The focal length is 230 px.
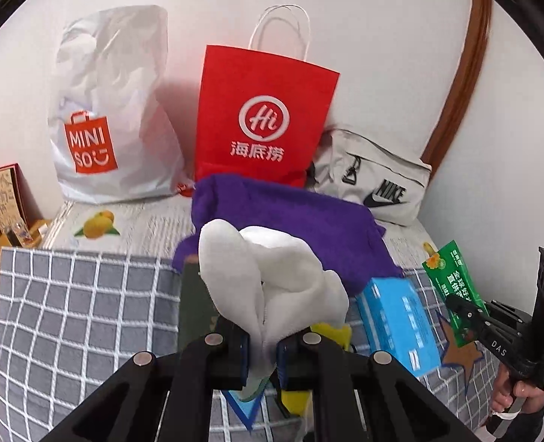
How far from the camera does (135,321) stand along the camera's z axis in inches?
8.39

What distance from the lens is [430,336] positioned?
0.776 ft

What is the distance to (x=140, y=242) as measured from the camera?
1.002 feet

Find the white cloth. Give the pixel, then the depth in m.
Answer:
(268, 275), 0.091 m

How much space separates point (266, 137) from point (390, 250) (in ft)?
1.14

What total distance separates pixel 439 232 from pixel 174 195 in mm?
795

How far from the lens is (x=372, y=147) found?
1.495 feet

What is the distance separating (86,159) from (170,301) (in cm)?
24.8

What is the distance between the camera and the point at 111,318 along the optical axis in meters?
0.21

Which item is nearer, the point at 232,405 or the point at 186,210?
the point at 232,405

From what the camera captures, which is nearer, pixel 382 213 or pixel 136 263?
pixel 136 263

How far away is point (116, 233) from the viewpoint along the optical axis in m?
0.30

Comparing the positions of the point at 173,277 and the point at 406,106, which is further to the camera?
the point at 406,106

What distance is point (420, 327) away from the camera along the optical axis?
0.803ft

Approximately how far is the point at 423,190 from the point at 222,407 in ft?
2.11

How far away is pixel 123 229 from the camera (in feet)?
1.02

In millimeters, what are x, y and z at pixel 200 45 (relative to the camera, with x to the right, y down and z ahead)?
(-135, -354, 343)

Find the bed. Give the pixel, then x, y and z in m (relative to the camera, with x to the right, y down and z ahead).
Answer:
[77,313], at (-0.240, 0.110, 0.191)

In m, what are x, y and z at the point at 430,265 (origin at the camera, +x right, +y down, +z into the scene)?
(0.194, 0.050, 0.229)
